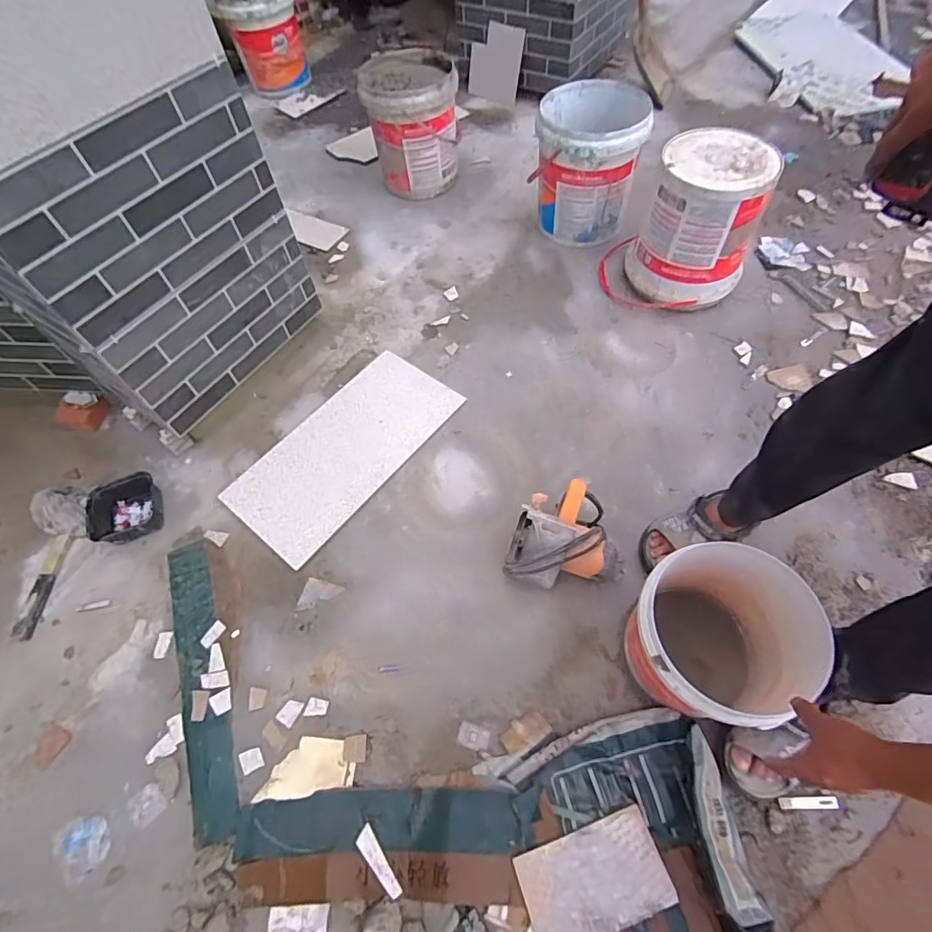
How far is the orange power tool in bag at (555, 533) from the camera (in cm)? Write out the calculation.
Edges: (576, 478), (576, 577)
True size ≈ 20.6 cm
Apparent size = 577 − 478 = 99 px
Focal length ≈ 490 px
Depth = focal length × true size / apparent size = 490 × 20.6 / 99 = 102.0 cm
